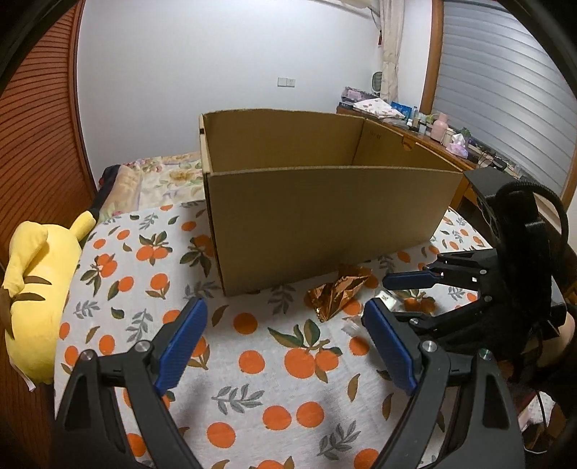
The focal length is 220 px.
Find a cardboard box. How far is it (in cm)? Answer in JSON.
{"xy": [307, 192], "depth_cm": 14.5}
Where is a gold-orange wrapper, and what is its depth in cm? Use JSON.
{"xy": [329, 298], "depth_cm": 19.6}
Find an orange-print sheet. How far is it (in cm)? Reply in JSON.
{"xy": [275, 388], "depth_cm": 13.8}
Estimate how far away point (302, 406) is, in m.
0.129
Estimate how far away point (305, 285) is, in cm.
21.7
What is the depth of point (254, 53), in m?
1.381
